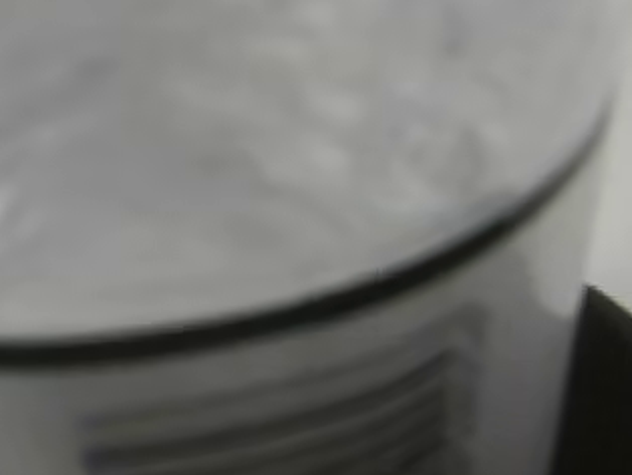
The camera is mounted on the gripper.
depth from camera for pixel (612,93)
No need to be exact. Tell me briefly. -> Pixel (612,93) lies at roughly 11 inches from the camera.
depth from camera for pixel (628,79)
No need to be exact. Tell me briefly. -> Pixel (628,79) lies at roughly 12 inches from the camera.
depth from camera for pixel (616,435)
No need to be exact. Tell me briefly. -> Pixel (616,435) lies at roughly 4 inches from the camera.
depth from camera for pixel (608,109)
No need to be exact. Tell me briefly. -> Pixel (608,109) lies at roughly 11 inches from the camera.
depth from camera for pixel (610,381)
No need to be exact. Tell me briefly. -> Pixel (610,381) lies at roughly 4 inches from the camera.
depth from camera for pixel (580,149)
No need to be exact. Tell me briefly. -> Pixel (580,149) lies at roughly 11 inches from the camera.
